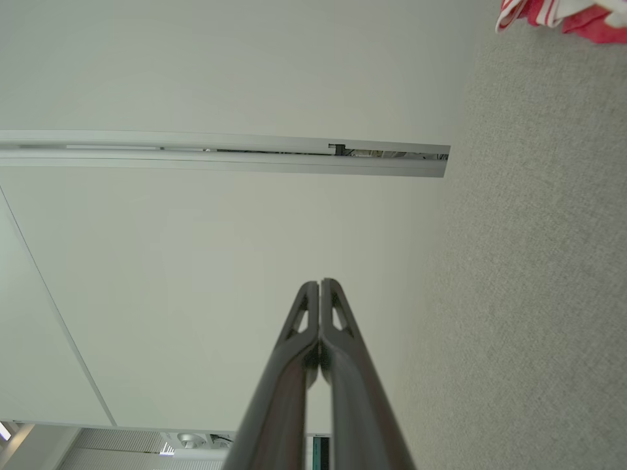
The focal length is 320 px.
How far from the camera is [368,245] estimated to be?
76.8cm

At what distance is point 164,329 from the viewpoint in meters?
0.906

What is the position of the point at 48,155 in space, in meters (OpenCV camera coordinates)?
(-0.579, -0.174, 0.705)

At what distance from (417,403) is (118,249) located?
758mm

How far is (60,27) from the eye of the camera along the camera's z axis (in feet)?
1.991

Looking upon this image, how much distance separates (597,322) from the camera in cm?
15.2

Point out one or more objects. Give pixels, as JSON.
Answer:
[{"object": "garment", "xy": [611, 20]}]

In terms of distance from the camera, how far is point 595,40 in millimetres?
165

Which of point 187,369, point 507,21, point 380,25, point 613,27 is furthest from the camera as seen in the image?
point 187,369

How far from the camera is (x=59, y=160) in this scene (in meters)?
0.708

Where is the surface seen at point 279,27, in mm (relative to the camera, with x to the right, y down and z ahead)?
(-62, -370, 598)

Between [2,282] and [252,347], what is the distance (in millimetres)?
699

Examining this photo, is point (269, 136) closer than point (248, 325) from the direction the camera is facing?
Yes

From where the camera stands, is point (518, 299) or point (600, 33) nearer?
point (600, 33)

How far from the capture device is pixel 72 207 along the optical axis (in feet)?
2.465

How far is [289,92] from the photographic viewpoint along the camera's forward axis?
644 millimetres

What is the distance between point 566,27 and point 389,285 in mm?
674

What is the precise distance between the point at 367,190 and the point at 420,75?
0.236 m
